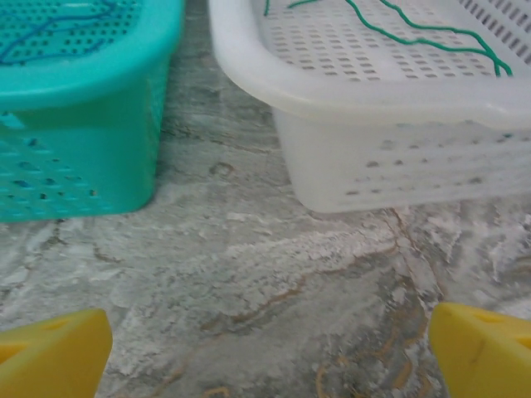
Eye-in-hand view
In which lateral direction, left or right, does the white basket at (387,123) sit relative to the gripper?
right
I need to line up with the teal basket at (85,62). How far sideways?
4.6 cm to the left
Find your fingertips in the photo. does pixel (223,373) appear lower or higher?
lower
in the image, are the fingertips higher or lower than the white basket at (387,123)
lower
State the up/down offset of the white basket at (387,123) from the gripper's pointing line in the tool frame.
5.5 cm up
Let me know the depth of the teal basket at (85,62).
7.9 cm
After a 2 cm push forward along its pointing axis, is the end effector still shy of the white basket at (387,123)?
no
